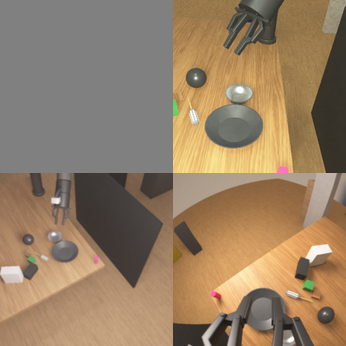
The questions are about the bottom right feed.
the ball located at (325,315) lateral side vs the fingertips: right
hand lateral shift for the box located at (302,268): right: 13.1 cm
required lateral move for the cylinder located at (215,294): left
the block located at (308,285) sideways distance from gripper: right: 15.1 cm
